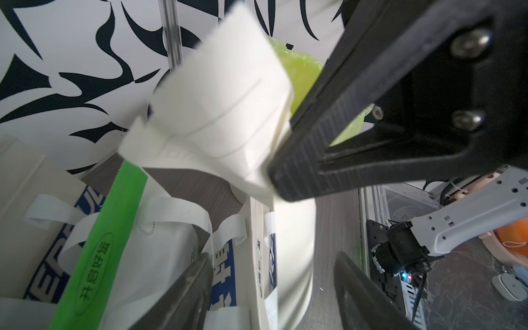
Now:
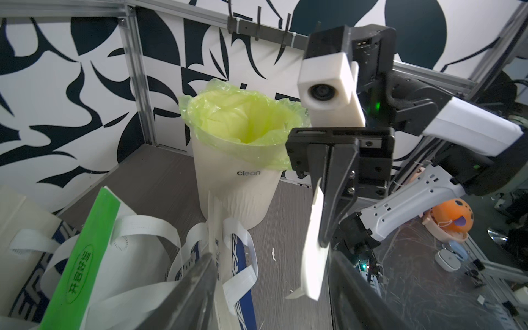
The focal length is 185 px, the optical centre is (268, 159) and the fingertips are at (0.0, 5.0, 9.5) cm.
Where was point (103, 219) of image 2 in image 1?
[126, 199]
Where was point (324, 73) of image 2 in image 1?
out of view
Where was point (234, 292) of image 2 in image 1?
[277, 314]
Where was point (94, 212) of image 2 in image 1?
[116, 190]
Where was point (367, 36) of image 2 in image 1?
out of view
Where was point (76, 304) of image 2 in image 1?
[88, 314]
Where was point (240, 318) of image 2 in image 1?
out of view
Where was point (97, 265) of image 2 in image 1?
[117, 258]
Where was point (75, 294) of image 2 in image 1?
[88, 300]
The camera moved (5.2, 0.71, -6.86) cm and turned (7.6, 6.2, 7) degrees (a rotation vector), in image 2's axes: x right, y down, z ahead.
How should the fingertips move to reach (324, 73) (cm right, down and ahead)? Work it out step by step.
In image 1: out of view, so can't triangulate
Depth ≈ 11.9 cm
Right of the camera ≈ 3.6 cm
Down from the camera ≈ -5.1 cm
From the fingertips = (right, down, depth) − fingertips = (3.6, -5.1, 11.9) − (0.0, 5.0, 9.5) = (3.6, -10.1, 2.4) cm
Is that point where the fingertips would close? no
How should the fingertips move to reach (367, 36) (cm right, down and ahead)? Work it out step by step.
In image 1: out of view, so can't triangulate
Depth ≈ 18.3 cm
Right of the camera ≈ 9.7 cm
Down from the camera ≈ -11.4 cm
From the fingertips = (right, down, depth) − fingertips = (9.7, -11.4, 18.3) − (0.0, 5.0, 9.5) = (9.7, -16.4, 8.8) cm
Is that point where the fingertips would close? no
